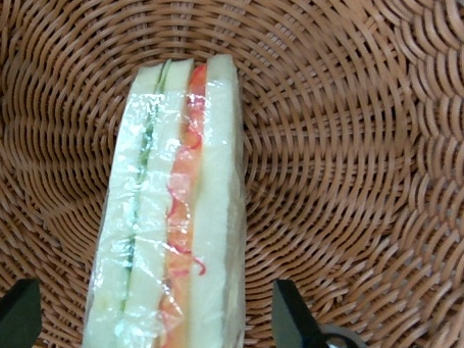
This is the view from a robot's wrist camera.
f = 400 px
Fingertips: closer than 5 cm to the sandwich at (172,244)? yes
